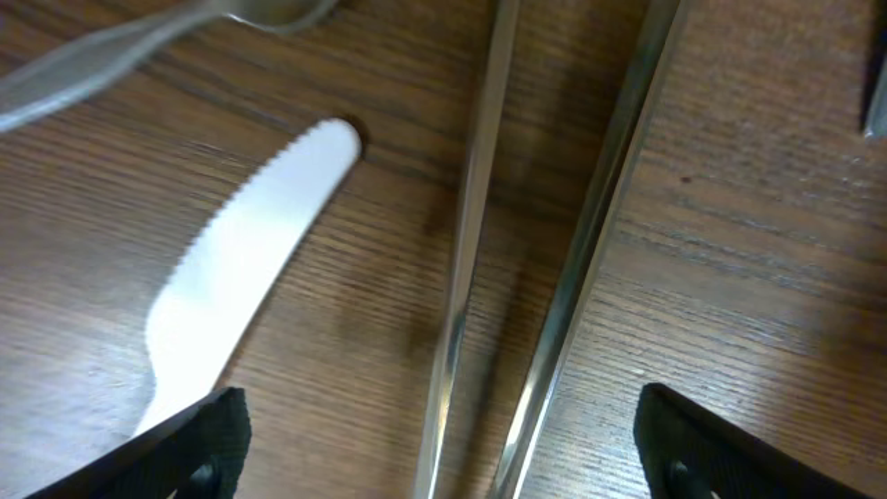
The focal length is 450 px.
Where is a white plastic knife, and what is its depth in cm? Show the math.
Pixel: (211, 297)
Edges: (190, 246), (265, 294)
Size in the image = sqrt((265 - 190)^2 + (294 - 246)^2) = 89 px
Physical size: about 2.1 cm
Distance from the camera = focal length * physical size / size in the image = 450 * 2.1 / 89 = 10.6 cm
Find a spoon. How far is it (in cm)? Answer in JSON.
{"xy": [78, 69], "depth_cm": 10.1}
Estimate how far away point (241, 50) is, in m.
0.100
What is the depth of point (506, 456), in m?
0.124
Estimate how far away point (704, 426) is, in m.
0.073
